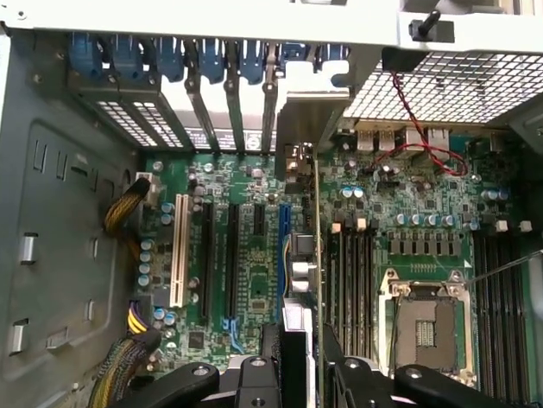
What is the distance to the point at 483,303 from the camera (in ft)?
0.899

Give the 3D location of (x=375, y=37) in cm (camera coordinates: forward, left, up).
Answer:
(14.0, -4.3, 6.9)

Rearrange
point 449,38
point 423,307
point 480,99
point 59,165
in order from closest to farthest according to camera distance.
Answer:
point 449,38 → point 59,165 → point 480,99 → point 423,307

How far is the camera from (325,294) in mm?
271

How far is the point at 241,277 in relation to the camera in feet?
0.891

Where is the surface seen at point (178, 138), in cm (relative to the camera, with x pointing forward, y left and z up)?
(25.3, 6.9, 4.8)

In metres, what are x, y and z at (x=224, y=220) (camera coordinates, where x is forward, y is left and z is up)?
(0.278, 0.038, -0.014)

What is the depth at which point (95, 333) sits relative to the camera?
0.217 metres

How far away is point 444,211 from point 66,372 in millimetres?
293

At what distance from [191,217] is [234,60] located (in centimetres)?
13.9

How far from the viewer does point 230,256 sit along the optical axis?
10.70 inches

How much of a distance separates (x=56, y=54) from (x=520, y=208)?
35.0 centimetres

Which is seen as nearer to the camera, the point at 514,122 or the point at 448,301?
the point at 514,122

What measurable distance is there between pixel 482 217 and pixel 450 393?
24.5cm

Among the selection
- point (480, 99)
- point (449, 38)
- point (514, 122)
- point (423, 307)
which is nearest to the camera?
point (449, 38)

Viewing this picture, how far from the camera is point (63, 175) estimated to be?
178 millimetres

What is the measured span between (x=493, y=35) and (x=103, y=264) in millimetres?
249

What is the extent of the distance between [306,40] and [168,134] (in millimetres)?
138

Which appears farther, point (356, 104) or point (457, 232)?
point (457, 232)

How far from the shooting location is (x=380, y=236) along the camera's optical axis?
0.924 feet

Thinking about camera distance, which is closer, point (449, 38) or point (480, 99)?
point (449, 38)

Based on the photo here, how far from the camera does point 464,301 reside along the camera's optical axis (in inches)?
10.87

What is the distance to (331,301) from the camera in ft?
0.884
